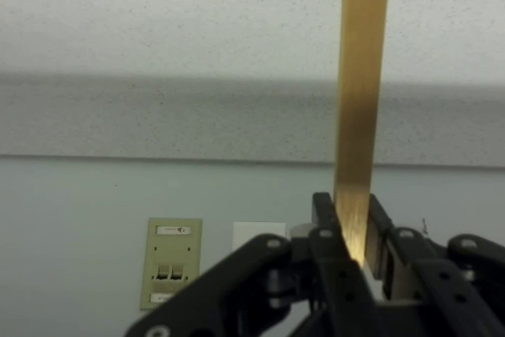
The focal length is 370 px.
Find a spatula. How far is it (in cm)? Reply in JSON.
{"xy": [361, 89], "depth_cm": 12.4}
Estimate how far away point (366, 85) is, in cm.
12.4
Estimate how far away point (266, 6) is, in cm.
34.5
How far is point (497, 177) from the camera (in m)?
0.523
